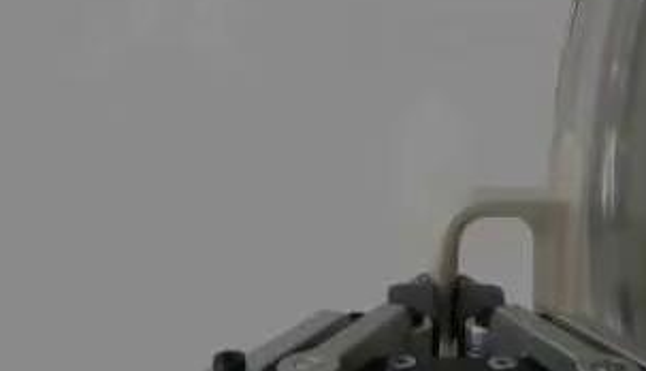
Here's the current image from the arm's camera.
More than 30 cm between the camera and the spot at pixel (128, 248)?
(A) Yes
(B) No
A
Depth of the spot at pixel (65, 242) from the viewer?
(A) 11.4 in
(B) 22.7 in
B
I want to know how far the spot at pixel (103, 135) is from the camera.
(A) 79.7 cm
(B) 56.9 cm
B
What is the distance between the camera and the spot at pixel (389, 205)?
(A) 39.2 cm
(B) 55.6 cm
B
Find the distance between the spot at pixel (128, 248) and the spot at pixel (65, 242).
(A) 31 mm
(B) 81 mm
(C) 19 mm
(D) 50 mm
D
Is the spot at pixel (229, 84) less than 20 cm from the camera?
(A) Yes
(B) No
B
